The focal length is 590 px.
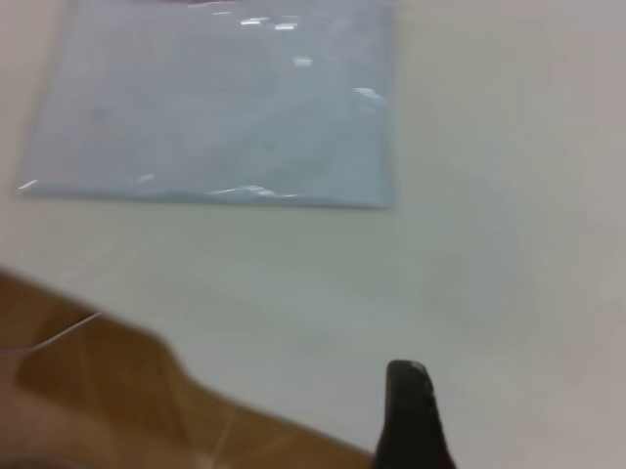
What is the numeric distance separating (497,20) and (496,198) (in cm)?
20.7

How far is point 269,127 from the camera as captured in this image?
536mm

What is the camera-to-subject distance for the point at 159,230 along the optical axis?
49.0cm

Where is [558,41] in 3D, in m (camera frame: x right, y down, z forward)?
(0.249, -0.198, 0.599)

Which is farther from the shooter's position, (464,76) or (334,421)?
(464,76)

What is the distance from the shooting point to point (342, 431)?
43.1cm

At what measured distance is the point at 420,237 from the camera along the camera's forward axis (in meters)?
0.501

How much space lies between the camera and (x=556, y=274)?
494 millimetres

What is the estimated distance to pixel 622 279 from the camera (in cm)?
49.6

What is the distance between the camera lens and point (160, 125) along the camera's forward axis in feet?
1.742

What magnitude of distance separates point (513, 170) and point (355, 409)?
0.257 meters

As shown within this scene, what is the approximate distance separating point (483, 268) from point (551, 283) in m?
0.055

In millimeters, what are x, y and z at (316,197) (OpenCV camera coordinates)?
(7, -36, 510)

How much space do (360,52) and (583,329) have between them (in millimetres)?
320

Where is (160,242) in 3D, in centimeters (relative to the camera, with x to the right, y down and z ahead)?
(-12.0, 0.3, 48.5)

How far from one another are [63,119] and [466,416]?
41.6 cm

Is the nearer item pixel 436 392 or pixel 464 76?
pixel 436 392

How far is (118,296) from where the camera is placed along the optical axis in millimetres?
465

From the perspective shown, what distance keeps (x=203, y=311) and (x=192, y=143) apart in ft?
0.510

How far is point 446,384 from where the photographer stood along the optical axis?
1.479 feet

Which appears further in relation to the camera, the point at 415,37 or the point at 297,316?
the point at 415,37
